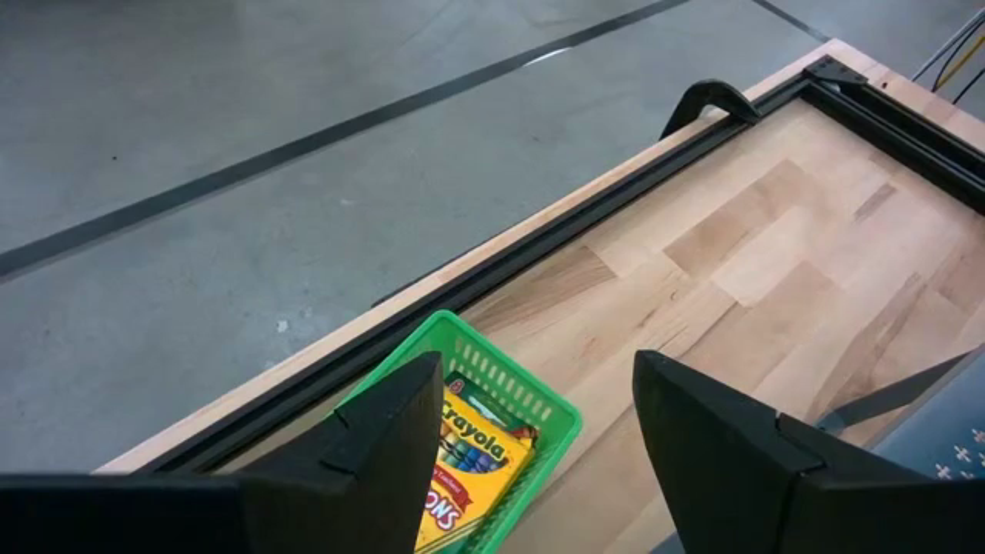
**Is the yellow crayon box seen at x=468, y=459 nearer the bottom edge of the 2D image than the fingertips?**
Yes

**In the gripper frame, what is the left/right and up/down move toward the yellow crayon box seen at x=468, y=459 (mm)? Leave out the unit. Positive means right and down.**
-27, +142

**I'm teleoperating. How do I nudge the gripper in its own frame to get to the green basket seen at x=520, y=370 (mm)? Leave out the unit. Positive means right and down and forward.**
+4, +98, +168

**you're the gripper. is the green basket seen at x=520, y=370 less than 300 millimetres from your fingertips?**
Yes

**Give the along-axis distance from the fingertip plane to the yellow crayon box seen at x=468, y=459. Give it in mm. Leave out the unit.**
141

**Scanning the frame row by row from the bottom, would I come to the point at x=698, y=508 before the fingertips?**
Yes

